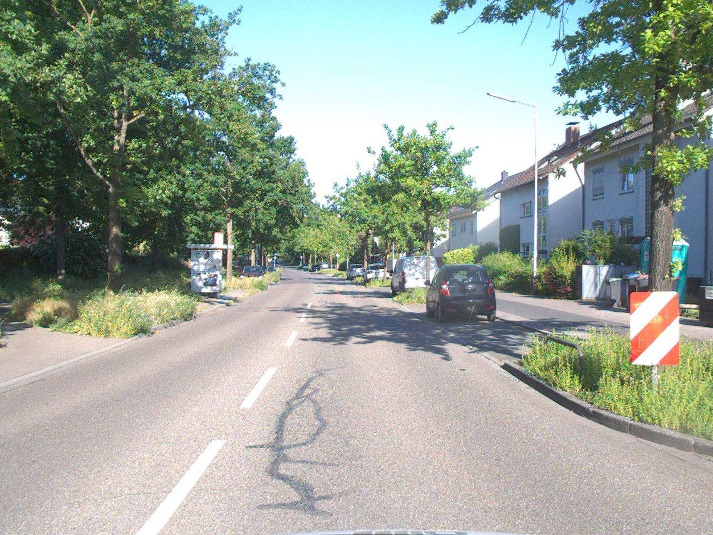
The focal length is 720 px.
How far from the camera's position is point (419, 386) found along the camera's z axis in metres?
9.23

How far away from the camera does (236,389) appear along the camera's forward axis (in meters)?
8.92

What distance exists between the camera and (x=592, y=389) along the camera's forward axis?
27.7 feet

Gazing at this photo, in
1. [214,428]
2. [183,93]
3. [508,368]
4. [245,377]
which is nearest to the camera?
[214,428]

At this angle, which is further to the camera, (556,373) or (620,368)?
(556,373)

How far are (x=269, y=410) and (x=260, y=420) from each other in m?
0.49

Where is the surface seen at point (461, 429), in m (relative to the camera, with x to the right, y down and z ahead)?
(1.01, 1.48, 6.90)

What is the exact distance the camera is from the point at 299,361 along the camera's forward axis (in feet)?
37.9

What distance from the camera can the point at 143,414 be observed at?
24.8 feet

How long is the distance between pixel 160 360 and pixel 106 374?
5.17 feet

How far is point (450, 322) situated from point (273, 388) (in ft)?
37.3

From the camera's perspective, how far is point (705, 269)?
1112 inches

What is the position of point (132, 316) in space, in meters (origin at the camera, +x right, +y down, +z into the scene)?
(-5.03, 1.04, 16.27)

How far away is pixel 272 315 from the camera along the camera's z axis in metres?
22.2

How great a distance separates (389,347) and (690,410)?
7.16 m

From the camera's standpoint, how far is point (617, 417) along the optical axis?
23.6 ft

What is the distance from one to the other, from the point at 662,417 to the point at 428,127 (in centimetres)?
2364

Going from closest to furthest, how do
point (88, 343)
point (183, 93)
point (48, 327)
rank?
point (88, 343)
point (48, 327)
point (183, 93)

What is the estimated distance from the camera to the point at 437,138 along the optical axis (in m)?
29.1

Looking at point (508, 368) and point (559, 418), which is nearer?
point (559, 418)

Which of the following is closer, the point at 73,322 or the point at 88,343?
the point at 88,343

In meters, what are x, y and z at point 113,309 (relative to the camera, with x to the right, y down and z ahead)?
(-5.70, 0.93, 17.00)

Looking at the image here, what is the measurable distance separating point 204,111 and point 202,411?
14.0 meters
